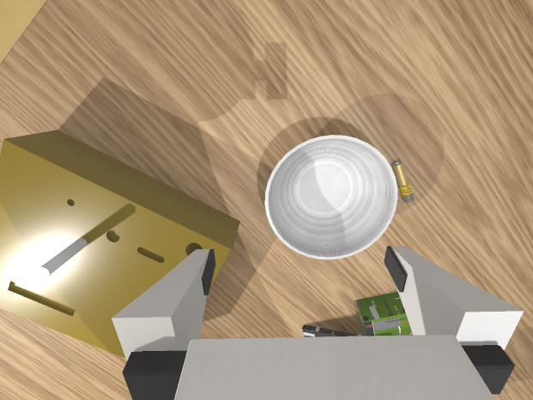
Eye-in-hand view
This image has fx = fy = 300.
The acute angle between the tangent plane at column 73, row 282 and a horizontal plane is 0 deg.
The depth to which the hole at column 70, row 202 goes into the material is 4 mm.
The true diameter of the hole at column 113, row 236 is 12 mm.
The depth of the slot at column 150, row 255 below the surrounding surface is 5 mm.
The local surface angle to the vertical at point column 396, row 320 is 90 deg.
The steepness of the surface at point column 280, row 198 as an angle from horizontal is 53 deg.
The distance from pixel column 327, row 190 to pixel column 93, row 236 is 230 mm.
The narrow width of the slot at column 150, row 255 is 7 mm.
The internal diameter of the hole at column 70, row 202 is 6 mm.
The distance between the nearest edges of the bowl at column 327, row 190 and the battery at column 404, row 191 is 25 mm.
